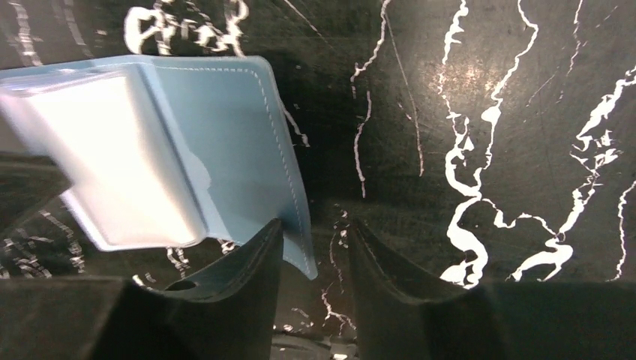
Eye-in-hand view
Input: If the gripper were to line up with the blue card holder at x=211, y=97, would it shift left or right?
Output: Left.
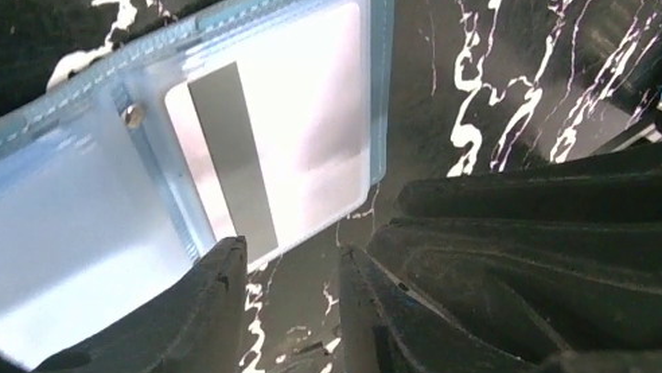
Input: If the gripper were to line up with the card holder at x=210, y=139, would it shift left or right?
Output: Left.
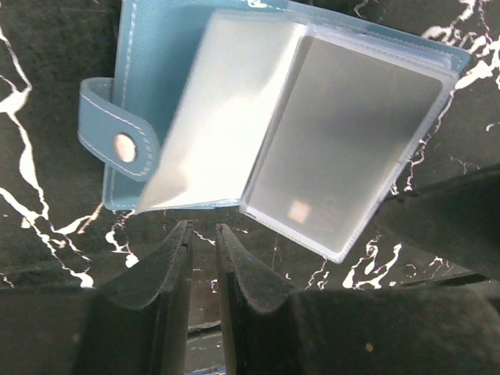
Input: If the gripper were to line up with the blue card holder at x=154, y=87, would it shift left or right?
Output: Left.
